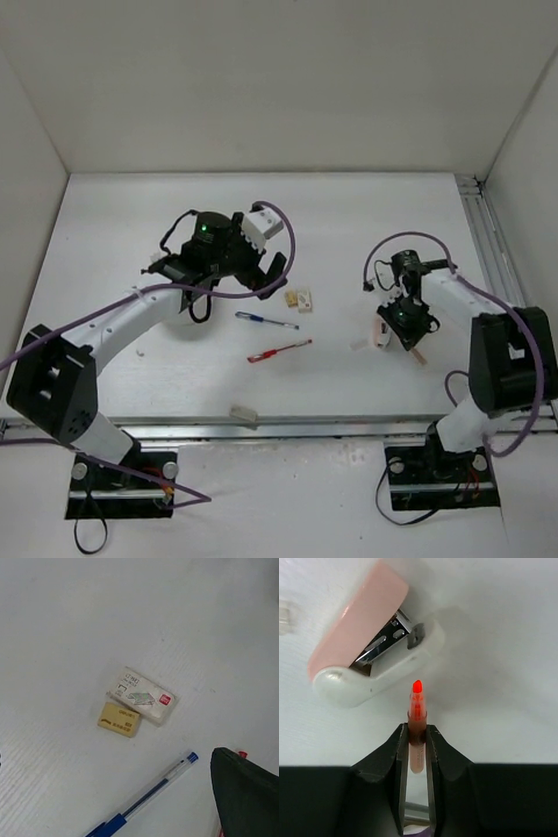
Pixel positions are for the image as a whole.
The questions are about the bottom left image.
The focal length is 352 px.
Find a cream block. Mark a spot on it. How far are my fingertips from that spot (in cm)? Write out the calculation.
Where the fingertips would meet: at (102, 753), depth ≈ 14.9 cm
Cream block: at (119, 718), depth ≈ 30.7 cm
Forward = object depth − fingertip depth = 30.7 − 14.9 = 15.8 cm
Right of the fingertips ≈ 0.9 cm
Down from the fingertips ≈ -1.2 cm
Total distance = √(forward² + right² + down²) = √(15.8² + 0.9² + (-1.2)²) = 15.9 cm
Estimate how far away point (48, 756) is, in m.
0.311
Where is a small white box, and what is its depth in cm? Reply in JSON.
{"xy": [142, 696], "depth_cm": 30.8}
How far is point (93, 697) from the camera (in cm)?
32.3
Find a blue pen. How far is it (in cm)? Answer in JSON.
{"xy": [128, 811], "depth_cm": 29.9}
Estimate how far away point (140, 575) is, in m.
0.349
